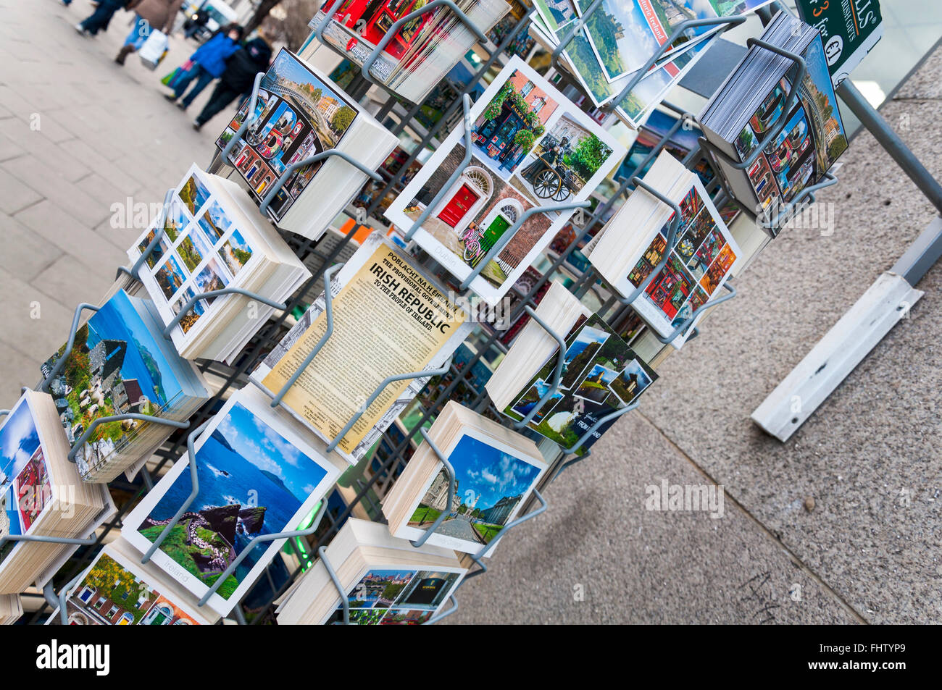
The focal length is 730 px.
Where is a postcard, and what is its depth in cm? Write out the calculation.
Location: (507, 179)
Edges: (439, 261), (571, 103)
Apparent size = √((571 - 439)² + (261 - 103)²) = 206 px
Real size ≈ 16.0 cm
Depth = focal length · real size / apparent size = 730 · 16.0 / 206 = 56.7 cm
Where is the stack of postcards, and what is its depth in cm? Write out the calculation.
Location: (768, 110)
Edges: (760, 212), (792, 18)
Apparent size = √((792 - 760)² + (212 - 18)²) = 197 px
Real size ≈ 16.1 cm
Depth = focal length · real size / apparent size = 730 · 16.1 / 197 = 59.7 cm
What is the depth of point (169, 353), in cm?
60.1
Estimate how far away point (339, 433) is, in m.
0.58
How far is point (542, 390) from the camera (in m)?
0.59
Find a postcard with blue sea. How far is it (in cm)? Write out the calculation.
Location: (232, 500)
Edges: (172, 575), (291, 421)
Apparent size = √((291 - 172)² + (575 - 421)²) = 195 px
Real size ≈ 15.4 cm
Depth = focal length · real size / apparent size = 730 · 15.4 / 195 = 57.7 cm
